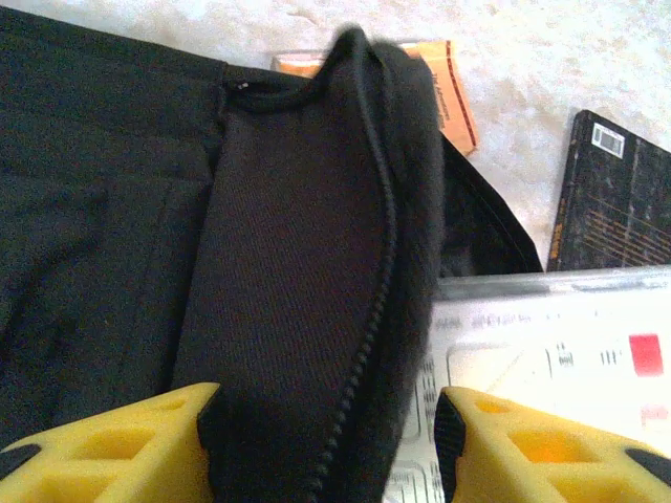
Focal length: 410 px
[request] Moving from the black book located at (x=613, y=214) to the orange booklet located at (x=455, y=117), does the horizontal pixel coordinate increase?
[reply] no
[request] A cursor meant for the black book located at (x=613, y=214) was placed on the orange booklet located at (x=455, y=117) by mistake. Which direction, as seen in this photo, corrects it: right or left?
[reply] right
